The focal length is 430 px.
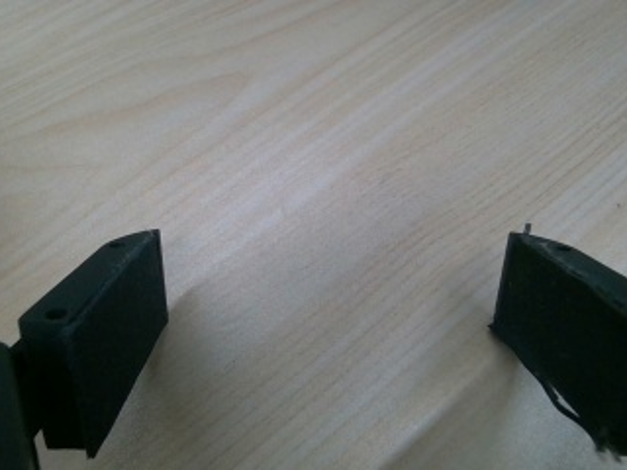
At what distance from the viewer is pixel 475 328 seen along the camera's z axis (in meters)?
0.103

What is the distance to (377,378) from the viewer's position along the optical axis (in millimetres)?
97

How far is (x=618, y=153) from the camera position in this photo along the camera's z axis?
12.8 cm

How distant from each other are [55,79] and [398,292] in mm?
131

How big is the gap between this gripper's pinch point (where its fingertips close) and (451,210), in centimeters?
3.6

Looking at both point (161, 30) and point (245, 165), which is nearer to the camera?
point (245, 165)

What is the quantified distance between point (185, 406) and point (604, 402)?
3.10 inches

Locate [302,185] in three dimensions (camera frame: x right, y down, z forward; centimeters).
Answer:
(-0.3, -1.4, 12.0)

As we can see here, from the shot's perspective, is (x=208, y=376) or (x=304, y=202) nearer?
(x=208, y=376)

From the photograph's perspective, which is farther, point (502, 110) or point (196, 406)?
point (502, 110)

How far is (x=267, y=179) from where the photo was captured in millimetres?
121

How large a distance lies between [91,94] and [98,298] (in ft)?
0.324

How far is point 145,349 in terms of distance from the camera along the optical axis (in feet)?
0.268

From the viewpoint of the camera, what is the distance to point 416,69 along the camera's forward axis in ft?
0.468

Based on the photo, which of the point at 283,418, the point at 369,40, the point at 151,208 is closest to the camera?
the point at 283,418

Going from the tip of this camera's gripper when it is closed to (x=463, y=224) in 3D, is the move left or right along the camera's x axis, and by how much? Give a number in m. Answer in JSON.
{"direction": "right", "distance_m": 0.036}

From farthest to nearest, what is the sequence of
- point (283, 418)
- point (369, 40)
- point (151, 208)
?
point (369, 40) > point (151, 208) > point (283, 418)

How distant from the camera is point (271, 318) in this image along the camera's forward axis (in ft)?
0.337

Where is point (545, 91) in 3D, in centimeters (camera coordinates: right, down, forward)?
(7.4, -4.6, 13.9)

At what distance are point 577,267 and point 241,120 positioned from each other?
0.318ft

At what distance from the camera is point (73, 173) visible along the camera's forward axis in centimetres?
12.0

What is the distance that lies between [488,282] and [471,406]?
1.20 inches

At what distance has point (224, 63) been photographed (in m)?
0.143

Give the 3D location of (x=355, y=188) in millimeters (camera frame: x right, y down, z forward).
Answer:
(12, -13, 120)

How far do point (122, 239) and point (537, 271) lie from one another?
0.079 metres

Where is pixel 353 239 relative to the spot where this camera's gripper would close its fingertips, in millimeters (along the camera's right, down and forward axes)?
(6, -6, -1)

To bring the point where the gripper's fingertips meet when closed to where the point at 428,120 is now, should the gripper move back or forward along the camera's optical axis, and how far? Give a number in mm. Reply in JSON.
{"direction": "forward", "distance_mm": 19}
